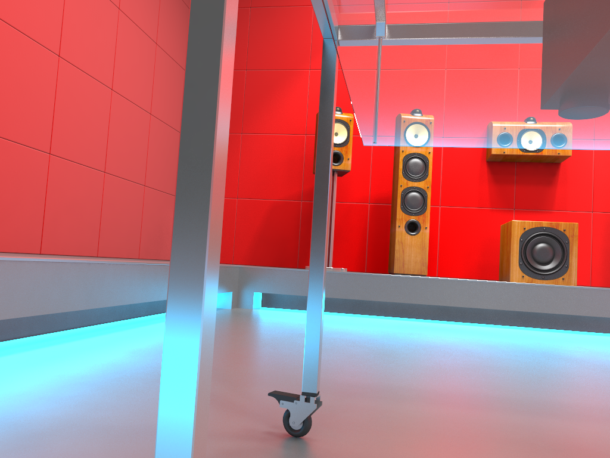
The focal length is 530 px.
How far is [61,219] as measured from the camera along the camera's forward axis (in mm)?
2745

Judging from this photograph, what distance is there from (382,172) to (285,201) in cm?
75

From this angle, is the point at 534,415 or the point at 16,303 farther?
the point at 16,303

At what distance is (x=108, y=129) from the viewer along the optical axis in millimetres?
3142

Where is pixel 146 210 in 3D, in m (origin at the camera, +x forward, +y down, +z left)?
(3.65, -0.13, 1.10)

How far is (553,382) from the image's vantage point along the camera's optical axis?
1.43m

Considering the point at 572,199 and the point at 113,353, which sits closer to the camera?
the point at 113,353

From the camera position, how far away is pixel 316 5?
765mm

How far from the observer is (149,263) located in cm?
201

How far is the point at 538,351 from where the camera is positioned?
203cm

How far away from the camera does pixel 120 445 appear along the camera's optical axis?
0.76 metres

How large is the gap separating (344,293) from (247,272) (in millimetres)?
589

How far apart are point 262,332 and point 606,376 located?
1.19 metres

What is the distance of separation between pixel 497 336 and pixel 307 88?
7.67 feet

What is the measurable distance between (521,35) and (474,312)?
284 centimetres

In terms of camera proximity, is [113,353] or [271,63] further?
[271,63]

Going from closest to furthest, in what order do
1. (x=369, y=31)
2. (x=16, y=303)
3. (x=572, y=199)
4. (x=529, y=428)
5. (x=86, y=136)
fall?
(x=369, y=31), (x=529, y=428), (x=16, y=303), (x=86, y=136), (x=572, y=199)

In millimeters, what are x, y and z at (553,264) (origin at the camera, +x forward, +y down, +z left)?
(3012, 202, -1415)

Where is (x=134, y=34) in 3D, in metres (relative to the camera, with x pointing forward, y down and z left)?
(3.39, -1.25, 1.09)

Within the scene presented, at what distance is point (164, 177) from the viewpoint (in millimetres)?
3906

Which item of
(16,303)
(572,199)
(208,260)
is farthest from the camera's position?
(572,199)

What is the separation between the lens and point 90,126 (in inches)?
116

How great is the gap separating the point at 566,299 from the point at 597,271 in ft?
2.99
